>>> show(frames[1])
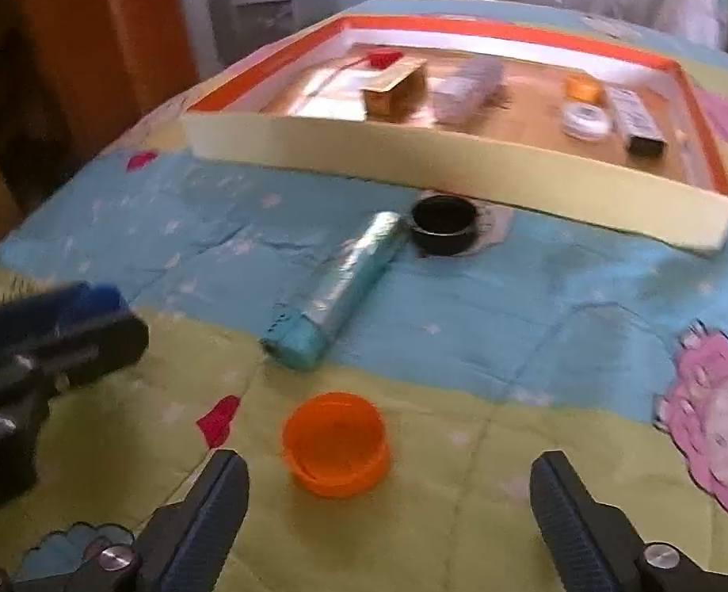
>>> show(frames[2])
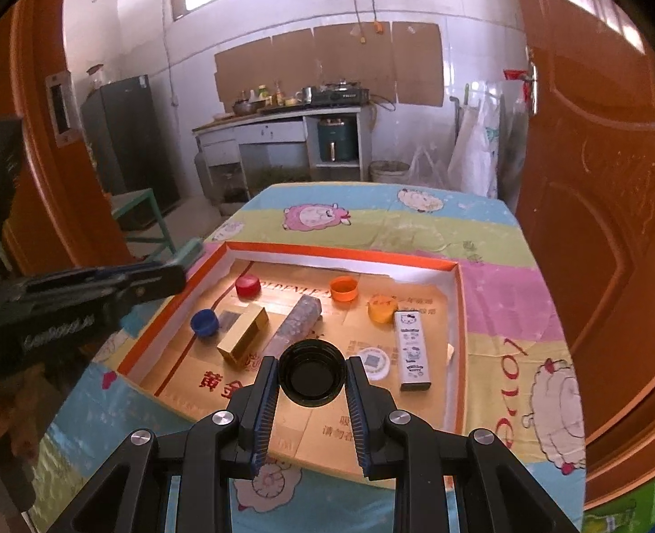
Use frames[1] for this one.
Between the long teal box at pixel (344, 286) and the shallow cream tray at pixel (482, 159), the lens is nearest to the long teal box.
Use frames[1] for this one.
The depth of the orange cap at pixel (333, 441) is 138 mm.
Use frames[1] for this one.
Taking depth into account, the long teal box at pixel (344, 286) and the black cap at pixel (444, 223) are 57 mm apart.
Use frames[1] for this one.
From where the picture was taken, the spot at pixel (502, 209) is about 218 mm away.
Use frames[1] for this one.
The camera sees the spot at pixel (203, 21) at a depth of 2422 mm.
